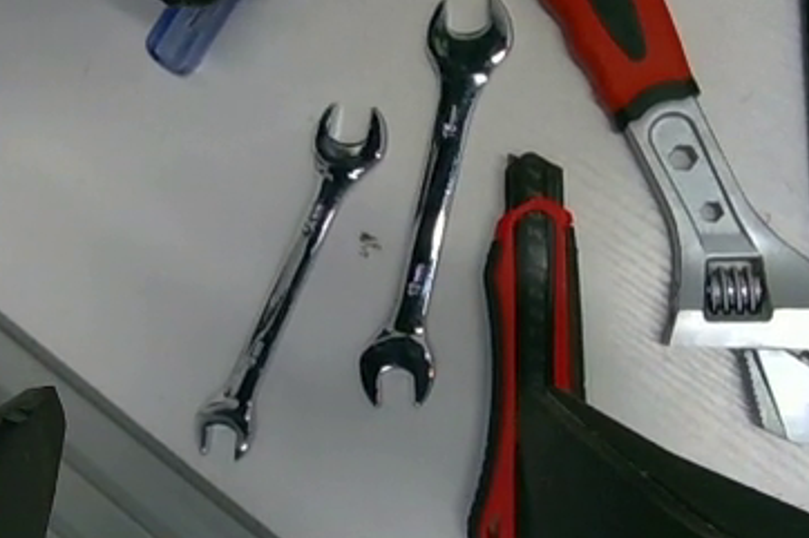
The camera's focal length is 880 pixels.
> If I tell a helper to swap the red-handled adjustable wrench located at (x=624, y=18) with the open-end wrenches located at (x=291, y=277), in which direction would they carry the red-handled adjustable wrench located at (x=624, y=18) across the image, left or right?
Left
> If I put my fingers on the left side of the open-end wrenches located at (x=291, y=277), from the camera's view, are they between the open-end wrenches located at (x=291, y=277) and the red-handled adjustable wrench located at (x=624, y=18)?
No
